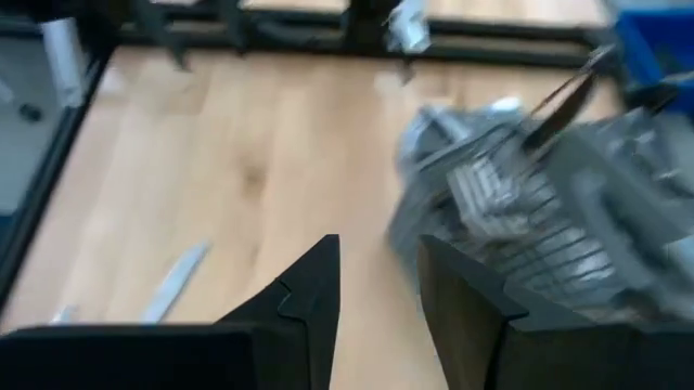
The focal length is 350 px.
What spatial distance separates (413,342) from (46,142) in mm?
480

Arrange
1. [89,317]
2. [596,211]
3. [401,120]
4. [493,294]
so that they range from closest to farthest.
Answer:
[493,294]
[596,211]
[89,317]
[401,120]

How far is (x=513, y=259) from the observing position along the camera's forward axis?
0.829 feet

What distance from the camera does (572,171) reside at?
0.775 ft

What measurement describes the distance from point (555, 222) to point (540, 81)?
335mm

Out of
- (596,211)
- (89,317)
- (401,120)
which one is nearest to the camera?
(596,211)

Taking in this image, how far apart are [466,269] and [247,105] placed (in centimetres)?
43.4

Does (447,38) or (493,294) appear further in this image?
(447,38)

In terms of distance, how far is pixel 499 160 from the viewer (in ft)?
0.863

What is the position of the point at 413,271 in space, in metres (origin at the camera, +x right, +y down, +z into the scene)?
(0.068, 0.078, 0.351)

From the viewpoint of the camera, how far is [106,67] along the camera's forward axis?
478mm

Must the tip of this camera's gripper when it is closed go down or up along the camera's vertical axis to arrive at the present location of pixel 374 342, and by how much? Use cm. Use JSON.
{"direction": "down", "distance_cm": 12.8}

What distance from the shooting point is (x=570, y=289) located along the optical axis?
230 millimetres

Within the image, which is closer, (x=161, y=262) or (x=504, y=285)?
(x=504, y=285)

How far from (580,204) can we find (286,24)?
0.441 m

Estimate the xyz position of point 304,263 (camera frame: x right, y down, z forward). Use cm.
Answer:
(-1.0, 1.6, 8.2)

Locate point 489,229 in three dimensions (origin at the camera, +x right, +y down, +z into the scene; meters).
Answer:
(0.101, 0.025, 0.245)

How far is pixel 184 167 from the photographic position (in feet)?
1.368

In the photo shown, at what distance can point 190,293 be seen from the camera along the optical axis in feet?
1.161

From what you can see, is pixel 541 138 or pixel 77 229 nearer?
pixel 541 138

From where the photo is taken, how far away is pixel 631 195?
207mm

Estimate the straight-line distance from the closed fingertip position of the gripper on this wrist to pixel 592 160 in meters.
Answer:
0.189

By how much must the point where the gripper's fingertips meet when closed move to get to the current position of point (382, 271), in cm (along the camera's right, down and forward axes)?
(2.9, 6.5, 26.5)

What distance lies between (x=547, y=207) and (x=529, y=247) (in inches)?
1.25

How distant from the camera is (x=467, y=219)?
249mm

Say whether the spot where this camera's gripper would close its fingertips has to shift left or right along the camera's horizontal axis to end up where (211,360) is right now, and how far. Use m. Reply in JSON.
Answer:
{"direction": "left", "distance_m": 0.023}

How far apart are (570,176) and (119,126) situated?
0.485m
